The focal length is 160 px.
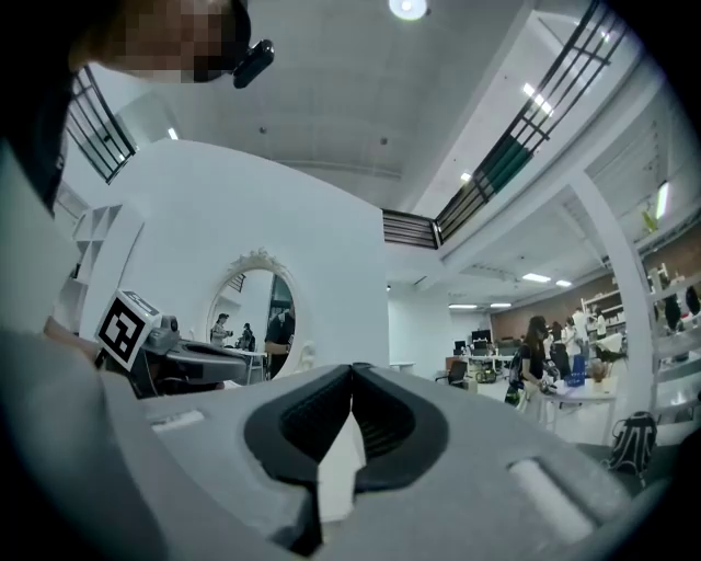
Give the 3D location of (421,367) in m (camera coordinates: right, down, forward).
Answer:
(1.638, 2.053, 3.457)

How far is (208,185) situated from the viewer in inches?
36.61

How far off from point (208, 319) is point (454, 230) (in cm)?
363.5

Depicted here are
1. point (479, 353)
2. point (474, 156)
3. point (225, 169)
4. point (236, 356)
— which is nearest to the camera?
point (236, 356)

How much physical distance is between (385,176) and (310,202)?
16.319 feet

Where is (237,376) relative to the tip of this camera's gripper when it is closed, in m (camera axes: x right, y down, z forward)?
(-0.139, 0.070, 0.063)

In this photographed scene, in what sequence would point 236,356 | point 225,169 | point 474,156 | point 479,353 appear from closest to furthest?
point 236,356
point 225,169
point 474,156
point 479,353

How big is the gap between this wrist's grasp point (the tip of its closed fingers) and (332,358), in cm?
68.1

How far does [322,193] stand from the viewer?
3.463 feet

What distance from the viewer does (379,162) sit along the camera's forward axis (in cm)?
440.2

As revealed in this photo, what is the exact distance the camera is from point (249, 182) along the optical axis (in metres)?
0.99

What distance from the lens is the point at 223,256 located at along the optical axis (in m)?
0.77

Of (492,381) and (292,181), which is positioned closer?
(292,181)

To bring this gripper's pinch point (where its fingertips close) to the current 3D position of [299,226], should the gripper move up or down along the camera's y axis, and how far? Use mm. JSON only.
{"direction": "up", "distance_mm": 368}

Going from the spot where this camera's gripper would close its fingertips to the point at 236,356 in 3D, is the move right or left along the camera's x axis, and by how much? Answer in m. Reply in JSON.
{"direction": "left", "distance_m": 0.155}

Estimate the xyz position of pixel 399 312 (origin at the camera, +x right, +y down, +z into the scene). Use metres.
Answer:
(1.147, 0.781, 3.837)

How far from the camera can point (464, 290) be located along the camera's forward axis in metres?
4.56

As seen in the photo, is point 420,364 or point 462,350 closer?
point 420,364

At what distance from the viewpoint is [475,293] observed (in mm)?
4652

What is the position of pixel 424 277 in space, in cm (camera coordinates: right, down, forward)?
(168.1, -5.7, 362.3)

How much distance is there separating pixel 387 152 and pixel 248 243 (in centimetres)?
503.7

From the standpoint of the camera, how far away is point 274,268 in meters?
0.77

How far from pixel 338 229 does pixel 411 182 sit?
478.4cm

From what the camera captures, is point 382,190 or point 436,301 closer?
point 436,301

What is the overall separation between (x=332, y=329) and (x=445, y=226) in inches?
134.14

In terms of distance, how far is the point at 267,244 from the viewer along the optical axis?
836mm

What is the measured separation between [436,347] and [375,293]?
12.623 ft
